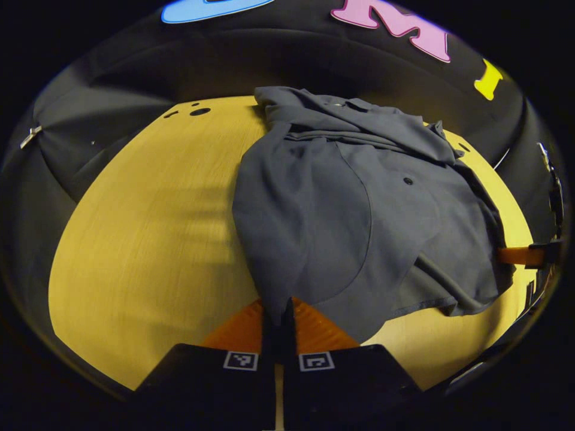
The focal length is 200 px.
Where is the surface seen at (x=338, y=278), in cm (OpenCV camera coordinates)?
(4.3, 6.0, 15.0)

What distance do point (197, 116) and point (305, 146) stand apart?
0.298m

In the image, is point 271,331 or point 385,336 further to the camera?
point 385,336

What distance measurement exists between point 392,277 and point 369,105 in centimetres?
48.0

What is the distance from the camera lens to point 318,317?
0.103 metres

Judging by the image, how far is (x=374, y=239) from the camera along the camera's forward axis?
0.171 m

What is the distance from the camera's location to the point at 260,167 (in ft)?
0.676

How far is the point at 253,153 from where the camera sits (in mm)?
217

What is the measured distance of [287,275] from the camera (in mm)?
141

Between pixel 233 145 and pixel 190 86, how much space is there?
34.1cm

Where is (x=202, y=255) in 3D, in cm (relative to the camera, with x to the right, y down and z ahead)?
(-7.9, 4.2, 16.3)

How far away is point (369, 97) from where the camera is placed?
41.0 cm

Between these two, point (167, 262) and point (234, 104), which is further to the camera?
point (234, 104)

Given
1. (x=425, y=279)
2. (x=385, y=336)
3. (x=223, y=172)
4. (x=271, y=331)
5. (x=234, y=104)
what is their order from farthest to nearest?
(x=234, y=104) > (x=223, y=172) > (x=425, y=279) > (x=385, y=336) > (x=271, y=331)

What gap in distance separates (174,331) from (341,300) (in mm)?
148

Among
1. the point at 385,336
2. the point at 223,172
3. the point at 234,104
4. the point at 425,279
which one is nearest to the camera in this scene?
the point at 385,336

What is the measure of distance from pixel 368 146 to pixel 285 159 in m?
0.151

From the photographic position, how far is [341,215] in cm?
19.0

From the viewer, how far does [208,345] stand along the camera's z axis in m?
0.070

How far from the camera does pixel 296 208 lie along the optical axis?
0.178 m

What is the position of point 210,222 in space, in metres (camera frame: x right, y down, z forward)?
(-0.079, 0.008, 0.186)

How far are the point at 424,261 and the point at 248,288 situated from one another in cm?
17.5

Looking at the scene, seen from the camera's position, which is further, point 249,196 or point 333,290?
point 249,196
